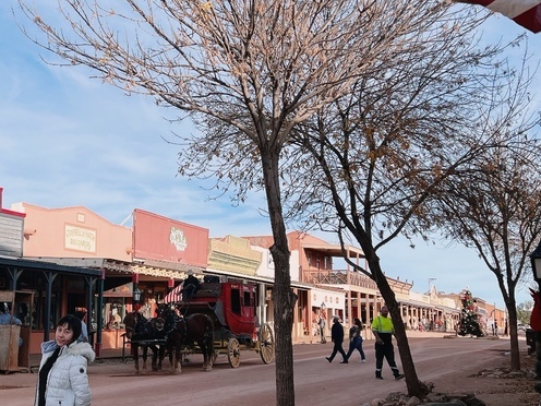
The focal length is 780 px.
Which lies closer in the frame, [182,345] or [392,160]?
[392,160]

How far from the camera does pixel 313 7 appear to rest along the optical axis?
8.12 m

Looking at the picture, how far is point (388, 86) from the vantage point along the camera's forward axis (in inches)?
488

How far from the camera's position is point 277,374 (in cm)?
781

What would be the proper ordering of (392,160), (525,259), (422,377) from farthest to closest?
(525,259), (422,377), (392,160)

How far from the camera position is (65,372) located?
596 cm

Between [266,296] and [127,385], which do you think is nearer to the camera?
[127,385]

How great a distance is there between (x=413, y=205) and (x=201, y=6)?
790 cm

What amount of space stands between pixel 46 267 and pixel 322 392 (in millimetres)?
11145

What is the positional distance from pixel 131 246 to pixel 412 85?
29.3m

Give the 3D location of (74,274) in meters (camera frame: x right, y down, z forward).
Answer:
(-6.98, 2.56, 27.14)

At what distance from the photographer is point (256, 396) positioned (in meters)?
16.8

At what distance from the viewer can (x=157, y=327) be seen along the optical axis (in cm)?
2293

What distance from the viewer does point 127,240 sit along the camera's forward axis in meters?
41.0

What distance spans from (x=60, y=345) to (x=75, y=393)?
0.41m

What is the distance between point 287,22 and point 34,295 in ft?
68.3

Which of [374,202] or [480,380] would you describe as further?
[480,380]

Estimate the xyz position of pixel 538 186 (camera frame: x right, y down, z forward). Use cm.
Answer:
(839, -57, 2622)

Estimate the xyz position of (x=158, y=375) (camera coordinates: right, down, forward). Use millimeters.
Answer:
(-3198, 4920, 22065)

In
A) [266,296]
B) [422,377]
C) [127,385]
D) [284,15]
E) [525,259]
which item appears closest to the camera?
[284,15]

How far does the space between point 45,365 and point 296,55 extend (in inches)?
158

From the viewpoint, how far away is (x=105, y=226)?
39275 mm

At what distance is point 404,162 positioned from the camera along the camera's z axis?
46.6ft
